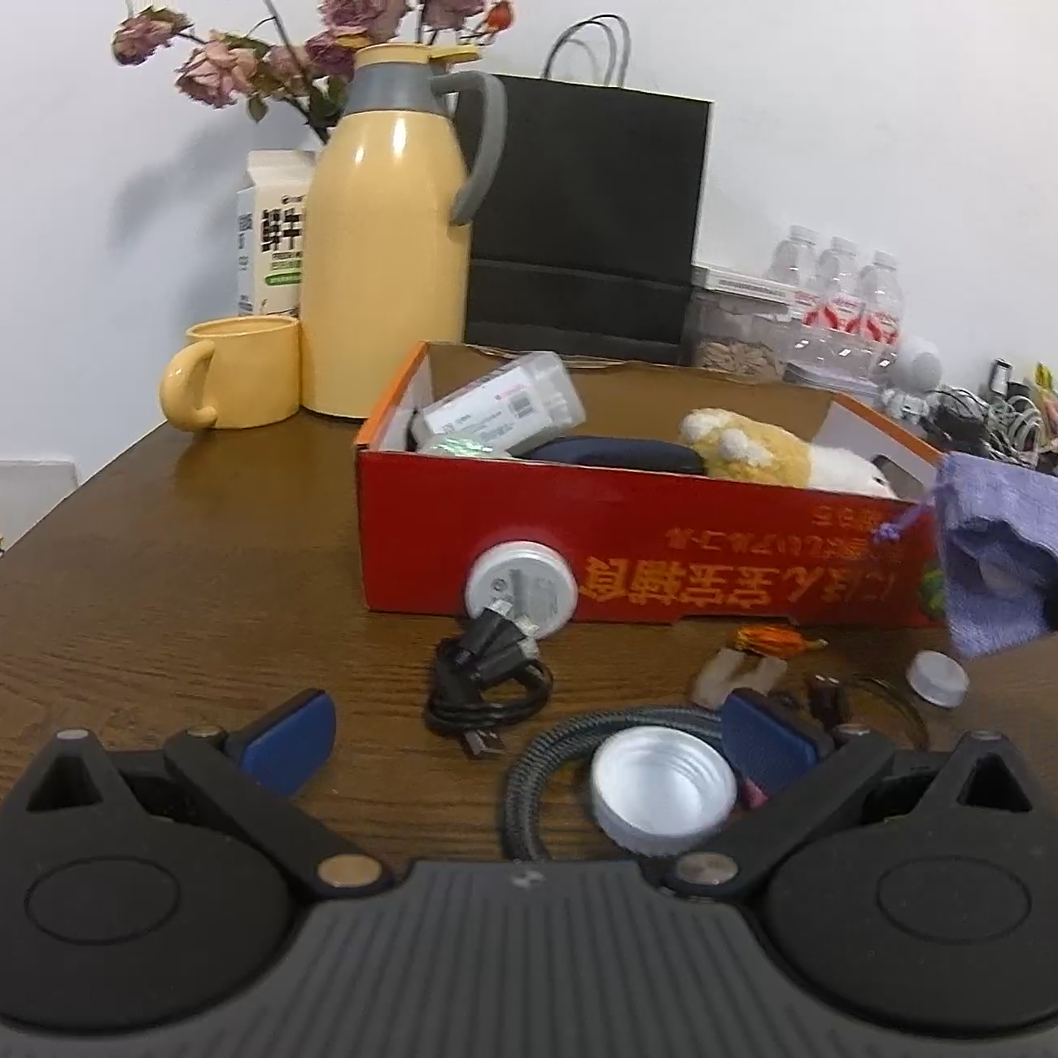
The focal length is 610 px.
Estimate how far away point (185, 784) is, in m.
0.077
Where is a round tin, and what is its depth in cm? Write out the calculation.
Pixel: (522, 588)
Edges: (471, 567), (576, 604)
Size in pixels = sqrt((576 - 471)^2 + (604 - 567)^2) = 111 px
Actual size: about 4.2 cm
Distance = focal length * actual size / size in pixels = 610 * 4.2 / 111 = 23.1 cm
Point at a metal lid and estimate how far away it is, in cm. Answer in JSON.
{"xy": [662, 794], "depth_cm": 15.6}
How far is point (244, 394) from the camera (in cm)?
41.6
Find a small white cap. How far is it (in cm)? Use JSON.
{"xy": [937, 678], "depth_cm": 21.8}
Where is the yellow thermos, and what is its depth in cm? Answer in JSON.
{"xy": [387, 244], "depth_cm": 39.9}
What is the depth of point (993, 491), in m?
0.168
